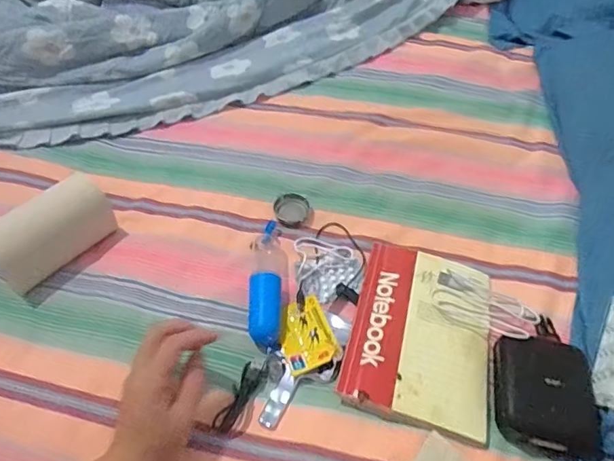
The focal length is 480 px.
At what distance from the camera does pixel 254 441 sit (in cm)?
44.0

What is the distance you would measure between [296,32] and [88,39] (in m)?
0.352

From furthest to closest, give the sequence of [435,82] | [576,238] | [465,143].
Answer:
[435,82] > [465,143] > [576,238]

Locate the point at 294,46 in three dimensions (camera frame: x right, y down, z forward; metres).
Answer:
(-0.023, -0.325, 0.833)

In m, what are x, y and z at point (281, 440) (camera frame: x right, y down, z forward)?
(-0.023, 0.191, 0.445)

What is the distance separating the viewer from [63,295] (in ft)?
1.725

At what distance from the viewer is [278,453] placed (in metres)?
0.437

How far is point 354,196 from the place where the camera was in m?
0.647

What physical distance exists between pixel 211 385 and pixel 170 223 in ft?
0.726

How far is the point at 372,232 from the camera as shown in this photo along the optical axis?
611 millimetres

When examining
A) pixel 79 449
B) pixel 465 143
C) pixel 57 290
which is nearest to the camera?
pixel 79 449

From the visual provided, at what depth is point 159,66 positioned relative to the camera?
0.789 meters

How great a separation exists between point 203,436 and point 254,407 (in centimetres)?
5.3

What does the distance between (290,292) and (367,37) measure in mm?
540

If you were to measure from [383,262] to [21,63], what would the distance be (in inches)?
24.62

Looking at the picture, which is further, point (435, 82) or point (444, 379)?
point (435, 82)

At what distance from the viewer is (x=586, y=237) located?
0.590 m

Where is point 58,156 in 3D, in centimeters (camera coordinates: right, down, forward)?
(-35.8, -10.6, 67.5)

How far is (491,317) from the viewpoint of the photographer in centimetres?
53.0

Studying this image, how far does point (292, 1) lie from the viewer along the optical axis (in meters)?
0.865

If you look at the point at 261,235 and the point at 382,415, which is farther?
the point at 261,235

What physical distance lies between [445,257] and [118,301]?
38.3 cm

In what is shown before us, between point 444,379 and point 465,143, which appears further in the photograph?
point 465,143
